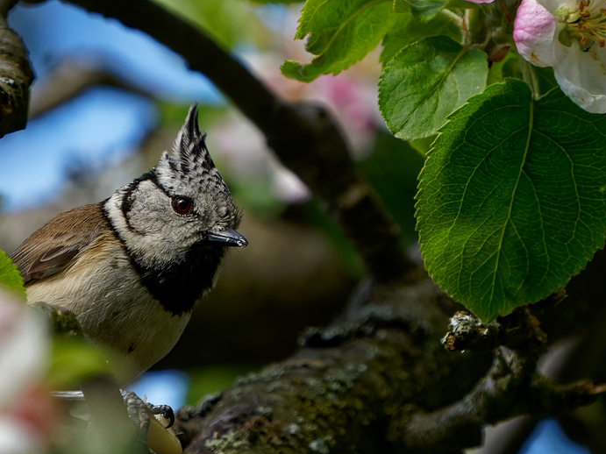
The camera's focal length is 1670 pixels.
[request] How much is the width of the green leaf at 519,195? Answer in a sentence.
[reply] To grasp the green leaf at 519,195, the gripper must open about 5.4 cm.
